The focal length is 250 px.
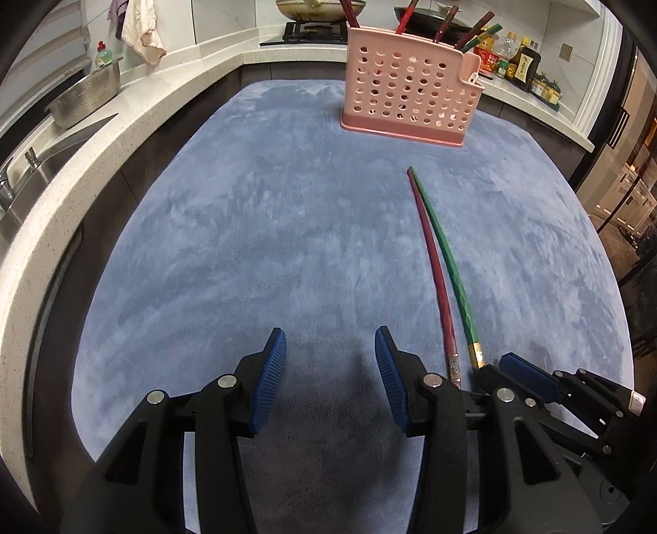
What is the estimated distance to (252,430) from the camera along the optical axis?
0.207ft

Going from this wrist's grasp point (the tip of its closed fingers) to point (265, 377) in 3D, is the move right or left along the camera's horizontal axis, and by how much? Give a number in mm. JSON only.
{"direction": "left", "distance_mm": 24}

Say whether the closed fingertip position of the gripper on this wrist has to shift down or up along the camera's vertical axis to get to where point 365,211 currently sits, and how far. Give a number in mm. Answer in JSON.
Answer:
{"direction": "up", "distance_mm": 84}

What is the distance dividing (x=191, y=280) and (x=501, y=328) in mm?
255

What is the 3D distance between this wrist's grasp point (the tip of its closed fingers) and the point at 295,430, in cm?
6.9

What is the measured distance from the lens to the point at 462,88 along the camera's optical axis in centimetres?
22.8

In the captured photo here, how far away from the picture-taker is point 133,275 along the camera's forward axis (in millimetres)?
180

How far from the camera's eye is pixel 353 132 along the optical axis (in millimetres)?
301

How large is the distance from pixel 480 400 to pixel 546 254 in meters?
0.252

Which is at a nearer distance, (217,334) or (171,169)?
(217,334)

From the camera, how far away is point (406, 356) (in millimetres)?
93

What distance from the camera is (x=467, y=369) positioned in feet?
0.498

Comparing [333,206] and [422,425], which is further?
[333,206]

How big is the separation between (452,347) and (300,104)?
39.6 cm

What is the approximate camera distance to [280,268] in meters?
0.189

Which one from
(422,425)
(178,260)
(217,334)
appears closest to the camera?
(422,425)

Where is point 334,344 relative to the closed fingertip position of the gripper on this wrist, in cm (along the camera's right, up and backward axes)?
(0.4, -1.7, -3.1)

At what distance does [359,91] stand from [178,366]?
34.1 centimetres

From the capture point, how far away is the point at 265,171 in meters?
0.250

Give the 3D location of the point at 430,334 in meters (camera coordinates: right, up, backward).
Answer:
(0.073, -0.048, -0.166)

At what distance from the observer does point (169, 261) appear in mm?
189

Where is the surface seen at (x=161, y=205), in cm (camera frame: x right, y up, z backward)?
(-18.1, 6.7, -22.4)

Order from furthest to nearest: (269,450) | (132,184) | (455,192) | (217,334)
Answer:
(132,184) > (455,192) > (217,334) > (269,450)

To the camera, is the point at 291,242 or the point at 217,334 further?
the point at 291,242

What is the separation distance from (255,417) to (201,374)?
4.11 inches

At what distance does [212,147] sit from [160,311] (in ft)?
0.733

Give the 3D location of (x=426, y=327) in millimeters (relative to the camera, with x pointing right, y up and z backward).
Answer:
(70, -44, -169)
